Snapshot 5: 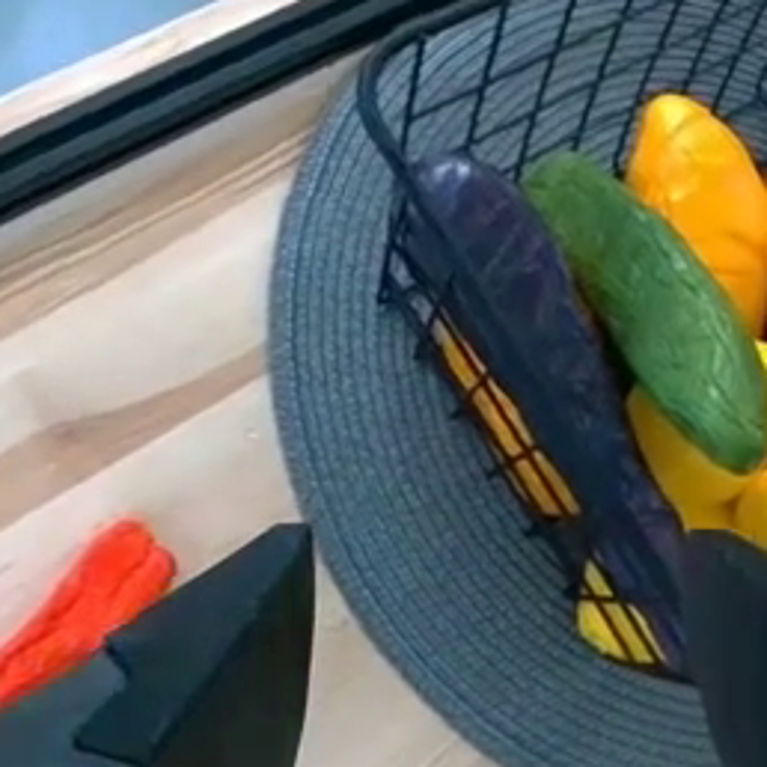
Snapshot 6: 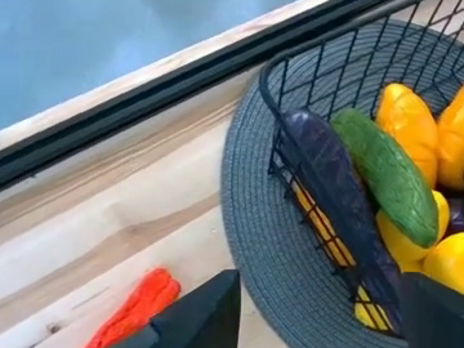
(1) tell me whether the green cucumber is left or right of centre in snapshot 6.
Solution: right
